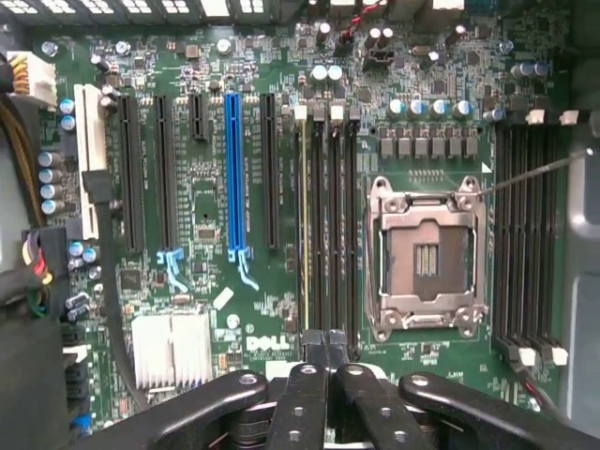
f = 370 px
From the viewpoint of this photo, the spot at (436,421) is 94 mm away.
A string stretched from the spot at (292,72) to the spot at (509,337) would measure 213 mm.
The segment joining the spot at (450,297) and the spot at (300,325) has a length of 95 mm.
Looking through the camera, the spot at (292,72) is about 219 mm away.
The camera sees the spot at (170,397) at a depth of 232 mm.
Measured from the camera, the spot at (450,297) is 228 mm away.
